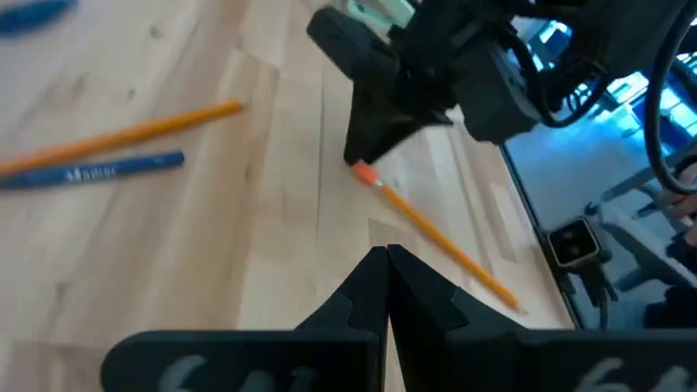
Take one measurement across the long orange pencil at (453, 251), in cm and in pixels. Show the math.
Actual size: about 20.0 cm
Endpoints: (355, 164), (523, 313)
Size in the image = sqrt((523 - 355)^2 + (313 - 164)^2) = 225 px
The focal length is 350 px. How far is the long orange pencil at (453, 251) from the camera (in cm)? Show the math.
Depth = focal length * actual size / size in the image = 350 * 20.0 / 225 = 31.1 cm
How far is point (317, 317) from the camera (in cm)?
6.3
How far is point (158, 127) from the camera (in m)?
0.221
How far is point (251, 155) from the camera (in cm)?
25.5
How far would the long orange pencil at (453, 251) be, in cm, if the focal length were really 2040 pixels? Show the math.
Depth = focal length * actual size / size in the image = 2040 * 20.0 / 225 = 181.3 cm
